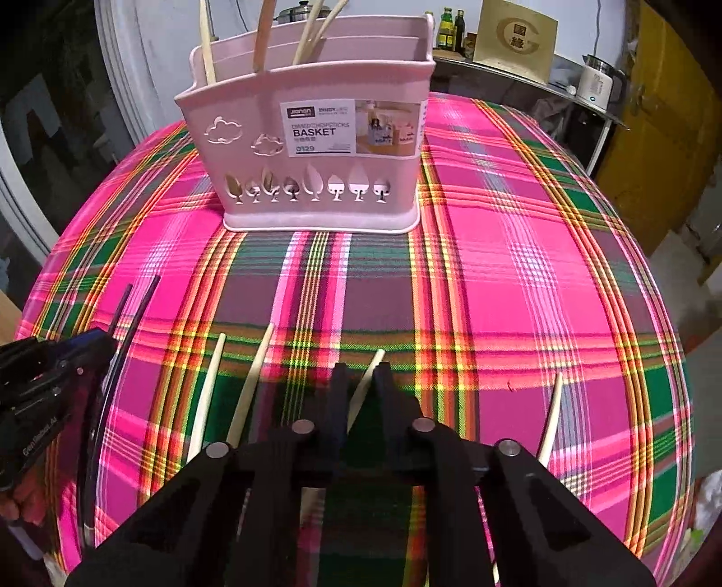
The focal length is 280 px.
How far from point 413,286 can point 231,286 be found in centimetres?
10.9

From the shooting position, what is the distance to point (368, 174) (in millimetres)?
146

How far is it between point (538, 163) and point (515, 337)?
24.0 cm

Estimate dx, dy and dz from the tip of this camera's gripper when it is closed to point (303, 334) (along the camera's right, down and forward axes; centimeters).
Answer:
(-2.9, -2.0, 1.0)

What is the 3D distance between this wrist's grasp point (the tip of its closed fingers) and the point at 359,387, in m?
0.006

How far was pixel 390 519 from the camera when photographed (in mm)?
91

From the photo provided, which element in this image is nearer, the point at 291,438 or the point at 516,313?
the point at 291,438

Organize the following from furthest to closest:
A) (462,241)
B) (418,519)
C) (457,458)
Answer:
(462,241) > (418,519) > (457,458)

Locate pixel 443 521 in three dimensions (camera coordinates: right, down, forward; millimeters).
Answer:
(18, 47, 44)

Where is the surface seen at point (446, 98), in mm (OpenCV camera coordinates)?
(150, -353, 366)

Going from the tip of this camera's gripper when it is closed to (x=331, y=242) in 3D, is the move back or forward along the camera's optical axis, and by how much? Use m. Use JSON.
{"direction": "forward", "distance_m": 0.044}

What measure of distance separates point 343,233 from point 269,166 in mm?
65

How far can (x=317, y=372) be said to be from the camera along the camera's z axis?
12.8 cm

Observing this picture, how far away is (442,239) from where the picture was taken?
0.560 feet

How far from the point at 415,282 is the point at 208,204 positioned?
0.189 meters

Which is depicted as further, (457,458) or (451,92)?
(451,92)

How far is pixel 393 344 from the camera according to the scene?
0.134m

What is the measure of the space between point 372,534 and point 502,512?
66mm

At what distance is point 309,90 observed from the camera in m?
0.102

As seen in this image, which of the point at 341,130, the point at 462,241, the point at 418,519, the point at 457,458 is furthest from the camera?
the point at 462,241

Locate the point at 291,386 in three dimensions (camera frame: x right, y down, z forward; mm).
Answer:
(-32, 40, 125)

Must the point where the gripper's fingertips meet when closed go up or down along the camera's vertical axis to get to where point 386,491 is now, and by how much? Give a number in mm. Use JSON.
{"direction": "down", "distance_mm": 44}

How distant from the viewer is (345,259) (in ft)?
0.539

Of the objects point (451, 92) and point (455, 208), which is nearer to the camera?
point (455, 208)

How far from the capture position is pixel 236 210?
0.177 meters

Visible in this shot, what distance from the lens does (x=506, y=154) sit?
24.6 cm

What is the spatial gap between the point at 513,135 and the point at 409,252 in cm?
28.9
